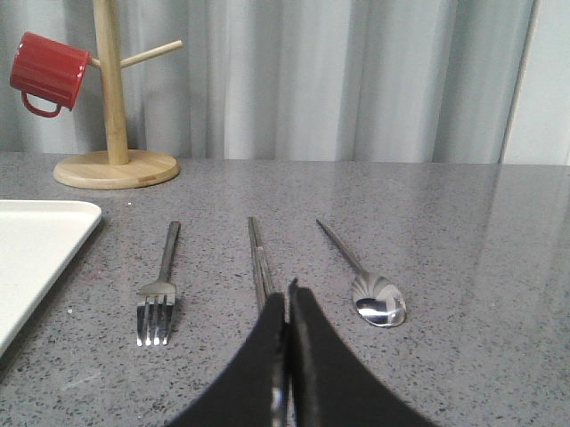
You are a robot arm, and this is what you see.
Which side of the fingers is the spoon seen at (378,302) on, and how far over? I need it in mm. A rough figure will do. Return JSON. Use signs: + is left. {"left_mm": -62}
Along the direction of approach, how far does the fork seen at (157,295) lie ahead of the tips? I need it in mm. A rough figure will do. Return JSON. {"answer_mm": 153}
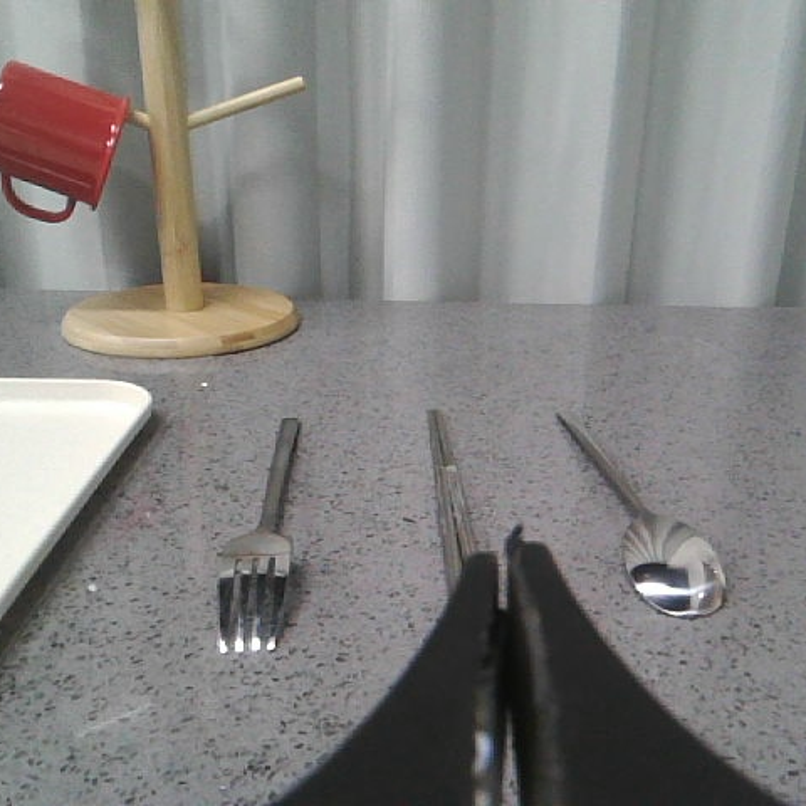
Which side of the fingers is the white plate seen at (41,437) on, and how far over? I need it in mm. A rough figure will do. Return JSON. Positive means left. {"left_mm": 221}
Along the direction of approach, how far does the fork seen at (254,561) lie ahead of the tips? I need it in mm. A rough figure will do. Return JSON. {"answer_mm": 152}
